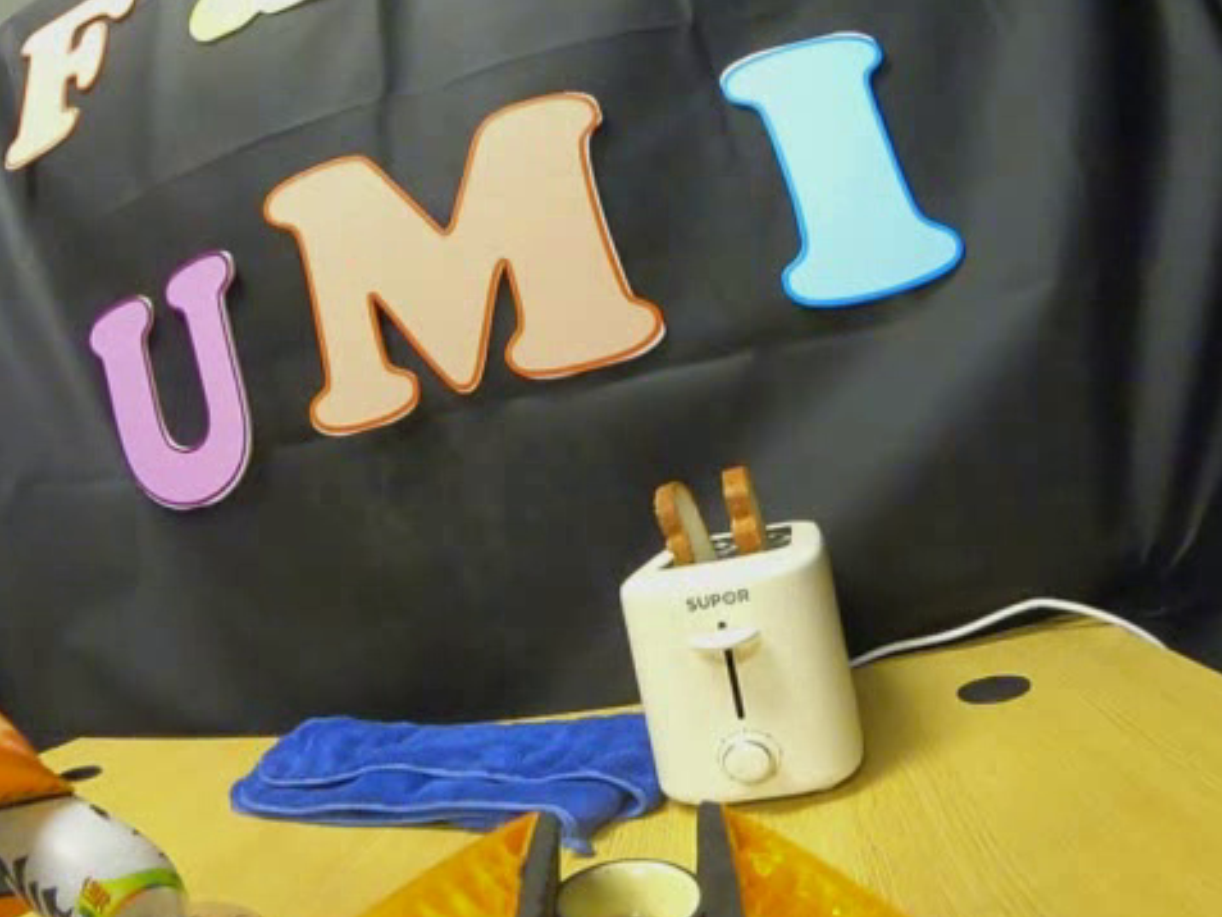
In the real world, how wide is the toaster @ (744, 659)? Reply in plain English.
The toaster @ (744, 659) is approximately 123 mm in width.
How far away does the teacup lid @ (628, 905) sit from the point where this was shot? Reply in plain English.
From the viewpoint of this photo, the teacup lid @ (628, 905) is 121 mm away.
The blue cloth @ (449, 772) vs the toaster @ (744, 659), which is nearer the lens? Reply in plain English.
The blue cloth @ (449, 772) and the toaster @ (744, 659) differ in depth, and the closer of them is the toaster.
